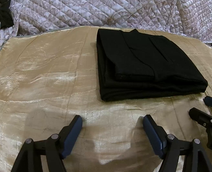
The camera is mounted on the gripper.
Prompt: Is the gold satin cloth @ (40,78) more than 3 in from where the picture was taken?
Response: yes

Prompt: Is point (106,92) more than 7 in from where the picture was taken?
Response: no

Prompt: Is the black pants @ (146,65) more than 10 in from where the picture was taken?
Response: no

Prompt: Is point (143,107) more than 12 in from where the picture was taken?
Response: no

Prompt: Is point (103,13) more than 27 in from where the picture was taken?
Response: no

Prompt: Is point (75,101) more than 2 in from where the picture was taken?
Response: yes

